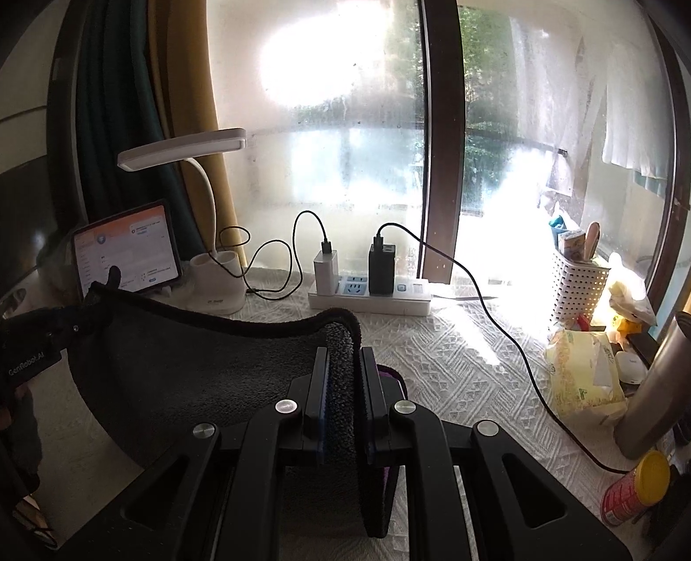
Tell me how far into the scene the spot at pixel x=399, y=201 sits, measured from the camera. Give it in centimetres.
It's roughly 55.1 centimetres from the lens.

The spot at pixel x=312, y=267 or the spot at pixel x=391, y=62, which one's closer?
The spot at pixel x=391, y=62 is nearer.

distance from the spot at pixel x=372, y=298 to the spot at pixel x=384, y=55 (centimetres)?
I'd say 48.0 centimetres.

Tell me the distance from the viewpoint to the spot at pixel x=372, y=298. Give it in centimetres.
The camera is 39.8 centimetres from the spot at pixel x=372, y=298.

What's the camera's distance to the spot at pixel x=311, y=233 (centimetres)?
The depth is 61.4 centimetres.

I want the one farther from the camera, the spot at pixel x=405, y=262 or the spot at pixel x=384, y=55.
The spot at pixel x=405, y=262 is the farther one.

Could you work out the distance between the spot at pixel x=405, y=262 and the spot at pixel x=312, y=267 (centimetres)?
Somewhere around 21.5 centimetres.

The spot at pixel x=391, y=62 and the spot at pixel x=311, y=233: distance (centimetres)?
42.3 centimetres or so.

